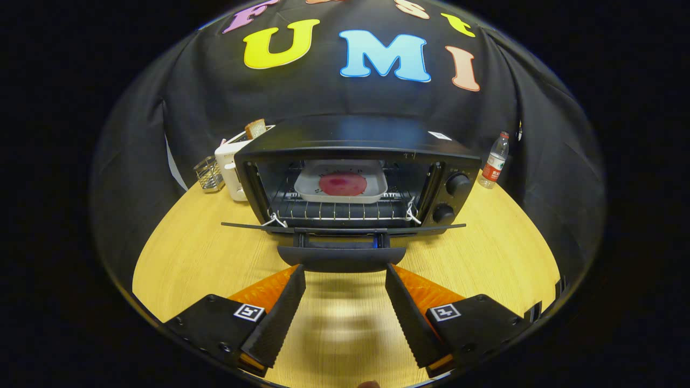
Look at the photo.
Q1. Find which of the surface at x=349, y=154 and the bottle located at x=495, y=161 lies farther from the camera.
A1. bottle located at x=495, y=161

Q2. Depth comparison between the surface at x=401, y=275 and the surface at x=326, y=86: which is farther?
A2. surface at x=326, y=86

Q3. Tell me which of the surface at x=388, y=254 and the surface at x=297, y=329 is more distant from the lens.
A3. surface at x=297, y=329

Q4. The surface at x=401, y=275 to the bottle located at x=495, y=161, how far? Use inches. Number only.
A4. 21.3

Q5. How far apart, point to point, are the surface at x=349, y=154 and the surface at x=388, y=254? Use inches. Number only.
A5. 4.5

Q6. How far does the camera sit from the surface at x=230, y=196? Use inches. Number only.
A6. 15.2

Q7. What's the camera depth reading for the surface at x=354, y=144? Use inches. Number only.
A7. 6.9

